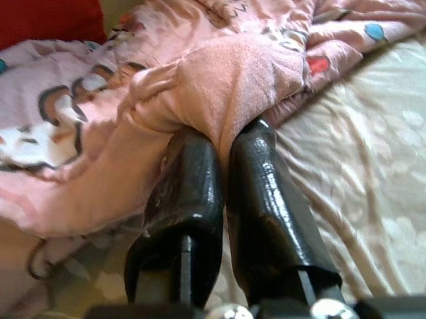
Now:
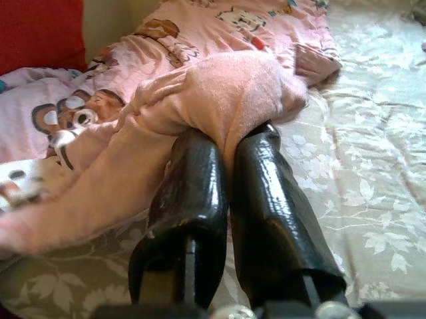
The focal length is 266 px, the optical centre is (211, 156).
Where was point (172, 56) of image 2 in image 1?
[212, 13]
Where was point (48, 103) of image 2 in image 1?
[59, 85]
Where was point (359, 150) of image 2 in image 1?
out of view
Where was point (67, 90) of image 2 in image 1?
[83, 67]
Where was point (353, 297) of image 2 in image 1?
out of view
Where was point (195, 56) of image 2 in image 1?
[243, 10]
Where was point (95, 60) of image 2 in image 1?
[115, 29]
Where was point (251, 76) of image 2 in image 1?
moved
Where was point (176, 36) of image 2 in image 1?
out of view
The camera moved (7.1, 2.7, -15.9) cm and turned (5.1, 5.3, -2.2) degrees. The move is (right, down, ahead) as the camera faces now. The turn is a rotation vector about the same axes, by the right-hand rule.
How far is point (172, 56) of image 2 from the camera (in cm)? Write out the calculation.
In image 1: (212, 13)
Lens distortion: small
With the camera's turn undone = (212, 13) rotated by (-5.1, -5.3, 2.2) degrees = (193, 42)
Shift in x = 193 - 172 = 21 px
Pixels from centre = 193 - 211 = -18 px
Depth = (focal length · move right - pixels from centre · move ahead) / shift = (266 · 7.1 - (-18) · (-15.9)) / 21 = (1888.6 - 286.2) / 21 = 1602.4 / 21 = 76.3 cm
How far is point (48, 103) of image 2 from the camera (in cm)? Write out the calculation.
In image 1: (59, 85)
Lens distortion: small
With the camera's turn undone = (59, 85) rotated by (-5.1, -5.3, 2.2) degrees = (31, 100)
Shift in x = 31 - 48 = -17 px
Pixels from centre = 31 - 211 = -180 px
Depth = (focal length · move right - pixels from centre · move ahead) / shift = (266 · 7.1 - (-180) · (-15.9)) / (-17) = (1888.6 - 2862) / (-17) = -973.4 / (-17) = 57.3 cm
